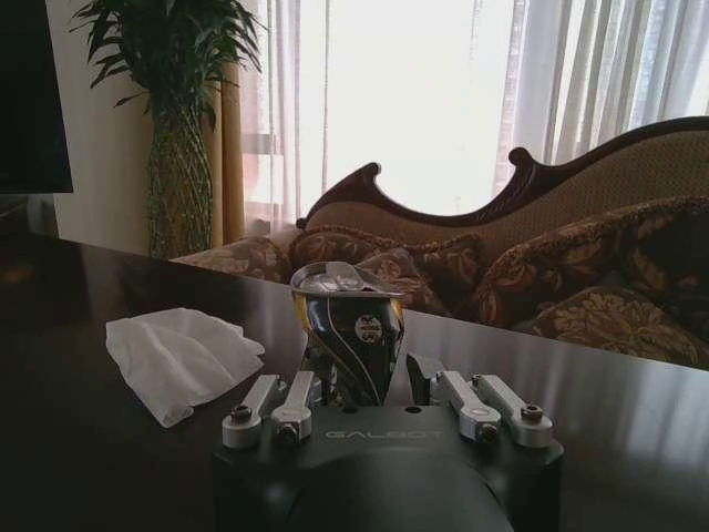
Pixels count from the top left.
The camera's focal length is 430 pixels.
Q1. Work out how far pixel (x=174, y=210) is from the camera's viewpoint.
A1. Approximately 199.2 cm

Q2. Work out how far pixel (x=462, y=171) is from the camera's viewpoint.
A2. Approximately 207.9 cm

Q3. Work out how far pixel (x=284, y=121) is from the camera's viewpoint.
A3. Approximately 245.6 cm

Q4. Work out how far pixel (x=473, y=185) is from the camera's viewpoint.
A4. Approximately 207.4 cm

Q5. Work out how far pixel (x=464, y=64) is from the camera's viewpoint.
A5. Approximately 196.7 cm

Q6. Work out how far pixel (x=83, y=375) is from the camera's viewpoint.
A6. Approximately 30.2 cm

